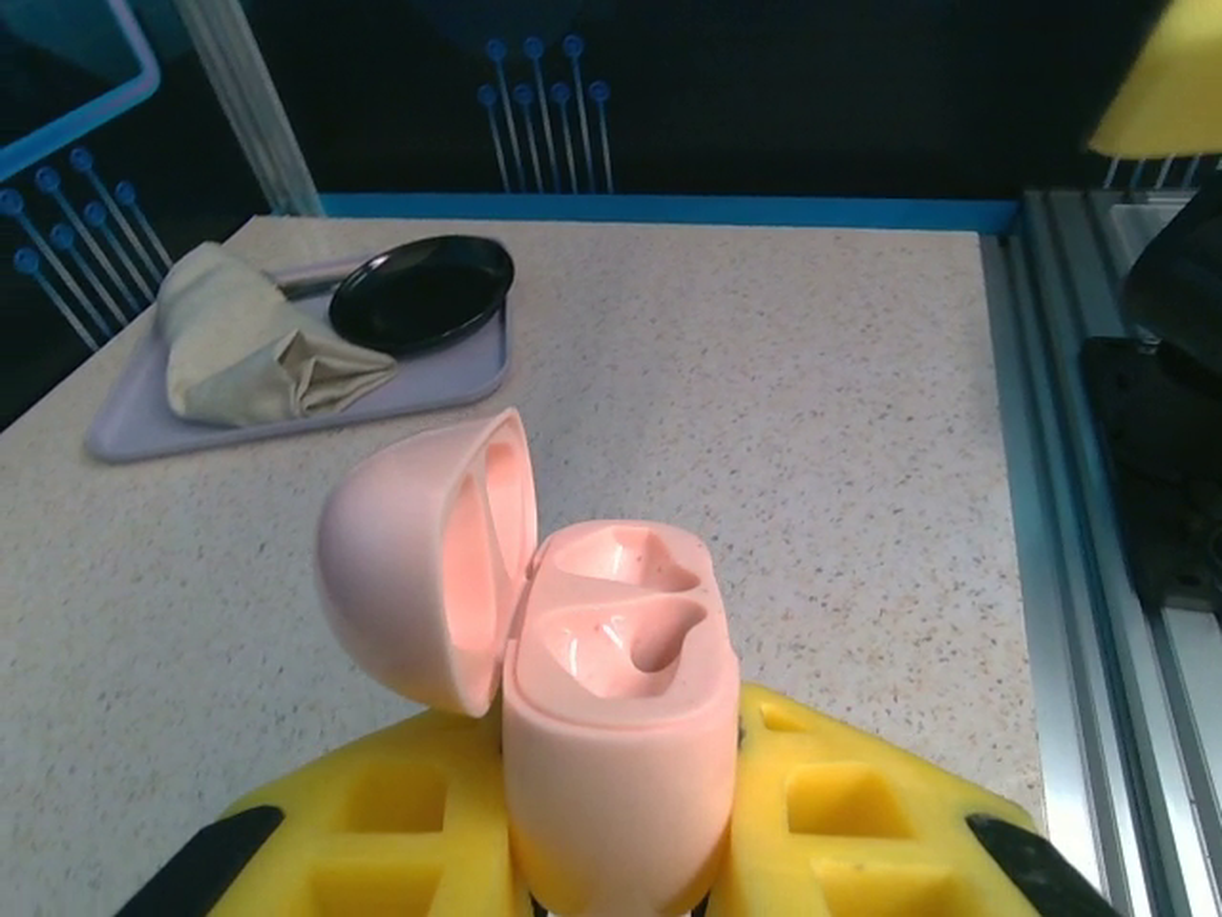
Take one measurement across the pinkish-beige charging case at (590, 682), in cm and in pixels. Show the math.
Real span ≈ 4.5 cm
Edges: (407, 442), (719, 852)
Apparent span = √((719 - 407)² + (852 - 442)²) = 515 px
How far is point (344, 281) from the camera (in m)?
0.60
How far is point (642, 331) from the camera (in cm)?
54.9
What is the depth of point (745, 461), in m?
0.45
